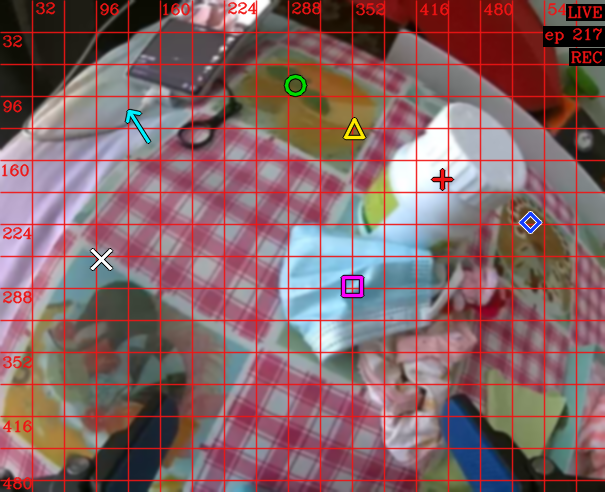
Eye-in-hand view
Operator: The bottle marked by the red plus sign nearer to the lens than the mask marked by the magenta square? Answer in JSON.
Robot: {"result": true}
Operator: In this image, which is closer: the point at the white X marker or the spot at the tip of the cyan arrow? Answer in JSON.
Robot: {"result": "point at the white X marker"}
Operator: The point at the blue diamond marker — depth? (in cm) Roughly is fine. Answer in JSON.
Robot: {"result_cm": 26}
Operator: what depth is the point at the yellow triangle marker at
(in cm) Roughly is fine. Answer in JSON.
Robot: {"result_cm": 25}
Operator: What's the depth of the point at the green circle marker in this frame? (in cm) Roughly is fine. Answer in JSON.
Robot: {"result_cm": 25}
